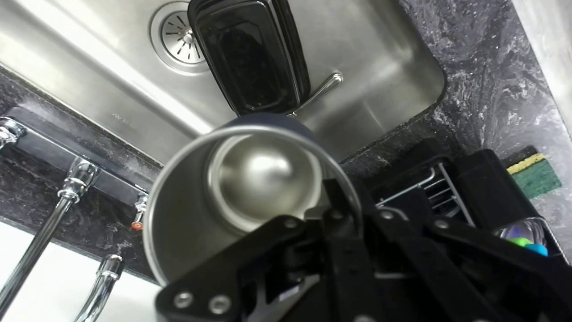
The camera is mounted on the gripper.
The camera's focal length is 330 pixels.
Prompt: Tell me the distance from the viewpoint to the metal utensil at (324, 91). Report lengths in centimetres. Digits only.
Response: 56.1

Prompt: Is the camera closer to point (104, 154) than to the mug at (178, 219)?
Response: no

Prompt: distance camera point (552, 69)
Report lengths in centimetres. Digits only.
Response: 38.8

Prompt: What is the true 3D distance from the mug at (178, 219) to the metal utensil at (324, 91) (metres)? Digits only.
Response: 0.432

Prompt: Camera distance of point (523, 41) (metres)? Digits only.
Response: 0.364

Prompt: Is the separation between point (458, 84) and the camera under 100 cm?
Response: yes

